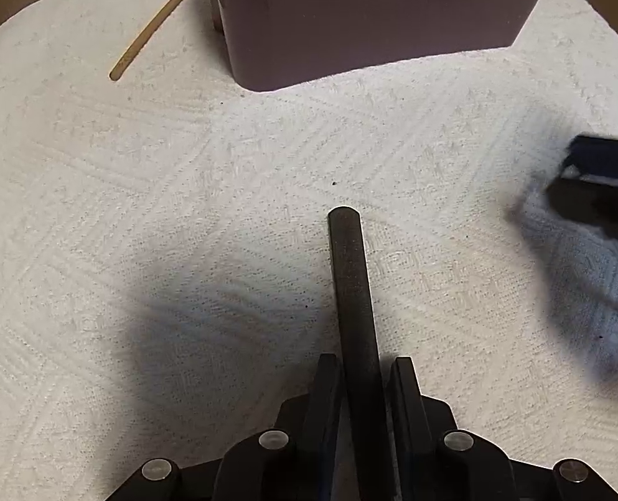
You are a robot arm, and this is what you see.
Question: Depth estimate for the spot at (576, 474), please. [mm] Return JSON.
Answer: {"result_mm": 53}

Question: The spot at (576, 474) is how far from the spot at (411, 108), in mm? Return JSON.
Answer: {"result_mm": 162}

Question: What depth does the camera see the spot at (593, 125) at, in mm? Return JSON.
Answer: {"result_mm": 170}

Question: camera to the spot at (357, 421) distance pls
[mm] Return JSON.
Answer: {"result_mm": 114}

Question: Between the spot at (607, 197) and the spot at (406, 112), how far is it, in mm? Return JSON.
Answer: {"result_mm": 99}

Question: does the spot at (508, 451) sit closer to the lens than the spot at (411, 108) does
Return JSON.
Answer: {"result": true}

